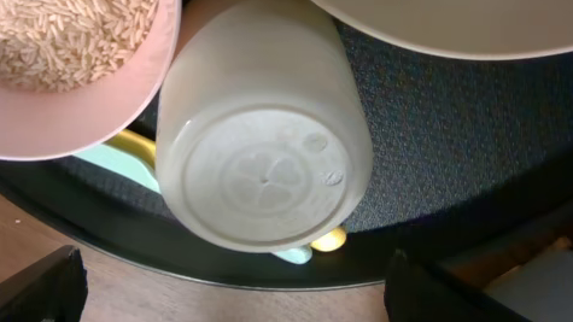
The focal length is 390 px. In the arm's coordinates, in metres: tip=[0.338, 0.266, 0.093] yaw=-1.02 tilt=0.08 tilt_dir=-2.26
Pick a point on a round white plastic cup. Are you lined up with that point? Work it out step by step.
Round white plastic cup: pixel (264, 148)
Going straight down, the gripper lands at: (233, 222)
Gap right in the image ~ 0.008 m
Gap up in the image ~ 0.023 m
Image right, in the arm's axes = (cos(yaw), sin(yaw)) = (cos(-1.02), sin(-1.02)) = (0.523, -0.852)
Image up, in the arm's axes = (-sin(yaw), cos(yaw)) = (0.852, 0.523)
Move = gap right * image right + gap up * image up = 0.008 * (0.523, -0.852) + 0.023 * (0.852, 0.523) = (0.024, 0.005) m
New position = tip + move = (0.338, 0.266) + (0.024, 0.005) = (0.362, 0.271) m
Distance to move = sqrt(0.024**2 + 0.005**2) = 0.025 m
Lined up (within 0.02 m)? 0.025 >= 0.02, so no
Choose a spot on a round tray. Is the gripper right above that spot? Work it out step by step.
Round tray: pixel (497, 133)
Going straight down, the gripper lands at: (233, 222)
Gap right in the image ~ 0.132 m
Gap up in the image ~ -0.020 m (measured parallel to the ground, though from here the point appears above the landing spot)
Image right, in the arm's axes = (cos(yaw), sin(yaw)) = (cos(-1.02), sin(-1.02)) = (0.523, -0.852)
Image up, in the arm's axes = (-sin(yaw), cos(yaw)) = (0.852, 0.523)
Move = gap right * image right + gap up * image up = 0.132 * (0.523, -0.852) + (-0.020) * (0.852, 0.523) = (0.052, -0.123) m
New position = tip + move = (0.338, 0.266) + (0.052, -0.123) = (0.390, 0.143) m
Distance to move = sqrt(0.052**2 + (-0.123)**2) = 0.134 m
Lined up (within 0.02 m)? 0.134 >= 0.02, so no
